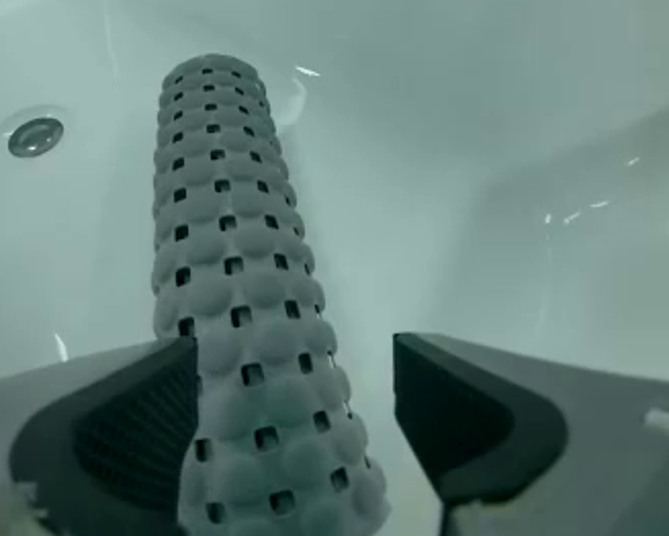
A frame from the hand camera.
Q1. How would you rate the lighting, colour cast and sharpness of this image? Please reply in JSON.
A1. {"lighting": "dim", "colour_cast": "greenish", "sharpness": "somewhat soft"}

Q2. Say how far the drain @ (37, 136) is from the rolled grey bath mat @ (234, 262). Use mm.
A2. Roughly 329 millimetres in a straight line.

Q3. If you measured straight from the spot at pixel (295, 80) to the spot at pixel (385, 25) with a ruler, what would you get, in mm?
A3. approx 150 millimetres

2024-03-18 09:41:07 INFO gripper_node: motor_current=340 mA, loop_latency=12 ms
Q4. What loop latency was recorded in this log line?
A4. 12 ms

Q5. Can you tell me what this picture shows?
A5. A bumpy grey roll with rows of small square holes lies in a smooth white basin, seen between the two jaws of a gripper.

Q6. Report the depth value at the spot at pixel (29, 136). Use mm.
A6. 235 millimetres, roughly.

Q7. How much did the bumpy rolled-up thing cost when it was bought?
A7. The photo can't tell me what it cost.

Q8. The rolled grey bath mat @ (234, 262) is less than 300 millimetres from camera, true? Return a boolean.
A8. true

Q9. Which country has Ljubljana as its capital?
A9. Ljubljana is the capital of Slovenia.

